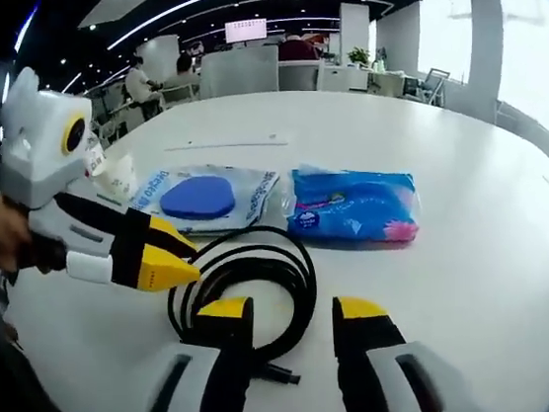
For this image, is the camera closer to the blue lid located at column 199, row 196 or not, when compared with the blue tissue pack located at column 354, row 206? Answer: No.
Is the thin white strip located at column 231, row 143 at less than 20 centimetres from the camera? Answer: No.
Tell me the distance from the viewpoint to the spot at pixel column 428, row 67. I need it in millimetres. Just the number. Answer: 2174
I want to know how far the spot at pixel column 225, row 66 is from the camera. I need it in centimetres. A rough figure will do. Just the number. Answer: 95
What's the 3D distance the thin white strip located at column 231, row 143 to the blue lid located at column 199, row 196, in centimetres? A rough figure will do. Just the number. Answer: 20
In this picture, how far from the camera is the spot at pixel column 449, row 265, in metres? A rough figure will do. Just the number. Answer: 0.16
